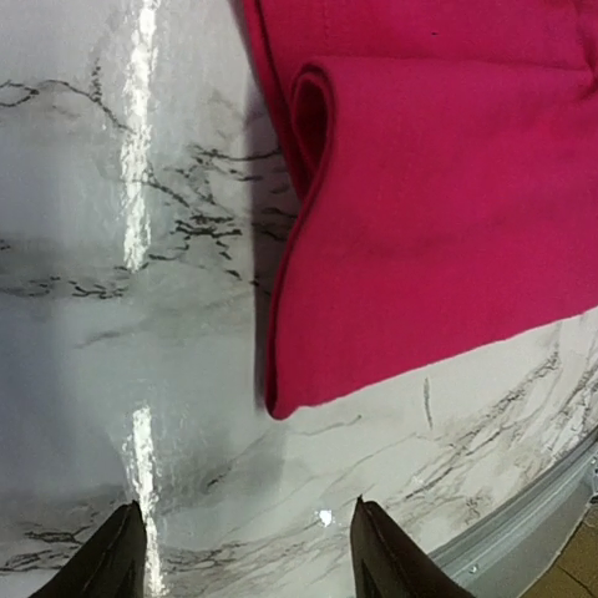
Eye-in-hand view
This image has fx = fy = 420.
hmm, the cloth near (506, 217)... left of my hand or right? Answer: right
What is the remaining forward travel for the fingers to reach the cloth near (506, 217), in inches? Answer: 2.4
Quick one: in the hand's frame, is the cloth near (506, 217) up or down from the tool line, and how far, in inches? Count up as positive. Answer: 2.5
